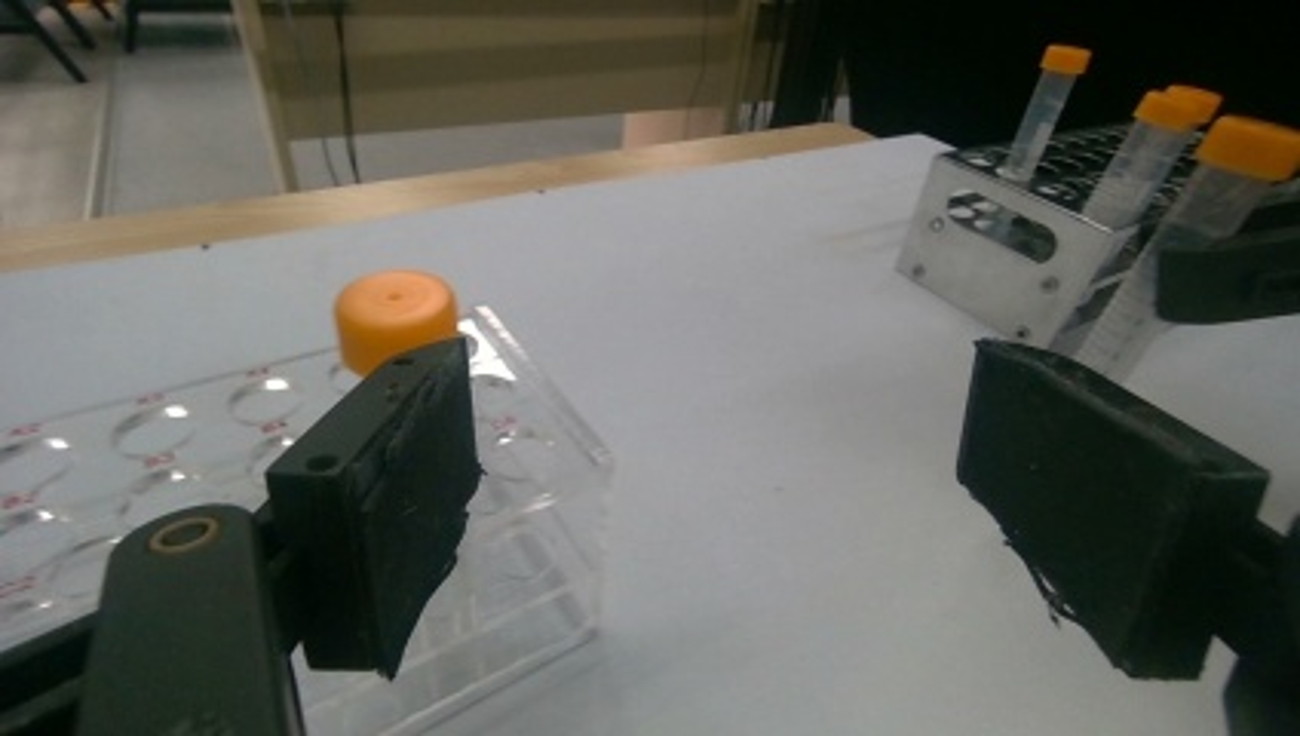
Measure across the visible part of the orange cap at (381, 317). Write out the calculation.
Actual size ≈ 2.0 cm
Endpoints: (339, 336), (449, 288)
Size in the image = √((449 − 339)² + (336 − 288)²) = 120 px
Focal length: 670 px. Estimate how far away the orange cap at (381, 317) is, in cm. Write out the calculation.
Depth = focal length × actual size ÷ size in the image = 670 × 2.0 ÷ 120 = 11.2 cm
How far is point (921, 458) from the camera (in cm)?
27.6
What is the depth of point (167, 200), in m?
1.85
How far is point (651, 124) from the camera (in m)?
2.16
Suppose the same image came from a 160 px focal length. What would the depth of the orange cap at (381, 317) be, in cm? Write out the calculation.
Depth = focal length × actual size ÷ size in the image = 160 × 2.0 ÷ 120 = 2.7 cm
